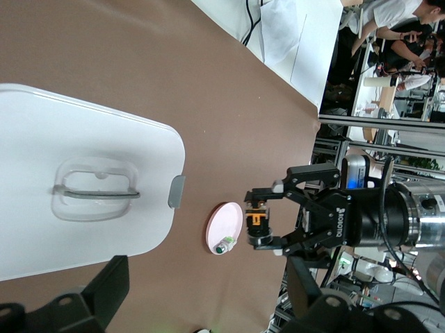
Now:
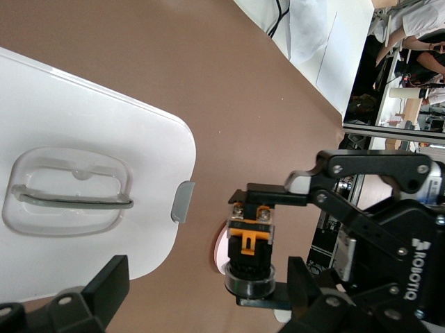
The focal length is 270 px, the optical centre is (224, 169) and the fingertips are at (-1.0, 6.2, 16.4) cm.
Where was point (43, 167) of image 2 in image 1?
[75, 171]
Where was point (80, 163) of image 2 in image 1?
[99, 167]
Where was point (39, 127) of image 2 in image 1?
[71, 143]
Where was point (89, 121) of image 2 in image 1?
[103, 136]
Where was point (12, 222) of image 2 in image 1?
[56, 211]
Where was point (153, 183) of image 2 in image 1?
[153, 178]
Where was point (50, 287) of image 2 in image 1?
[83, 258]
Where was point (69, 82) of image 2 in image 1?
[87, 108]
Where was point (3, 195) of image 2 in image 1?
[51, 193]
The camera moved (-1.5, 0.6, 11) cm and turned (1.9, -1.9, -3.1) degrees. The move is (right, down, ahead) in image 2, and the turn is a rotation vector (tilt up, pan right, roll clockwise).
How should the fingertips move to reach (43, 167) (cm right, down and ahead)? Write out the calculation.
In image 1: (75, 171)
Lens distortion: small
With the camera's turn undone = (75, 171) rotated by (-1.9, 1.9, 3.1) degrees = (86, 172)
Disparity in x = 86 - 43 = 43 px
Pixels from centre = 86 - 224 = -138 px
Depth = (focal length * move right - pixels from centre * move ahead) / disparity = (270 * (-1.5) - (-138) * 11) / 43 = (-405 - (-1518)) / 43 = 1113 / 43 = 25.9 cm
Right of the camera ≈ -17.5 cm
Down from the camera ≈ -0.2 cm
Offset = (right, down, depth) - fingertips = (-17.5, -0.2, 25.9) - (-1.0, 6.2, 16.4) = (-16.5, -6.4, 9.5) cm
Is that point where the fingertips would close? no
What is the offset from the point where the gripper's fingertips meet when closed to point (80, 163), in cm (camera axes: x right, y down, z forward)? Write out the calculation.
In image 1: (99, 167)
Lens distortion: small
With the camera's turn undone = (99, 167) rotated by (-1.9, 1.9, 3.1) degrees = (110, 169)
Disparity in x = 110 - 80 = 30 px
Pixels from centre = 110 - 224 = -114 px
Depth = (focal length * move right - pixels from centre * move ahead) / disparity = (270 * (-1.5) - (-114) * 11) / 30 = (-405 - (-1254)) / 30 = 849 / 30 = 28.3 cm
Right of the camera ≈ -15.3 cm
Down from the camera ≈ -0.6 cm
Offset = (right, down, depth) - fingertips = (-15.3, -0.6, 28.3) - (-1.0, 6.2, 16.4) = (-14.3, -6.8, 11.9) cm
Is that point where the fingertips would close? no
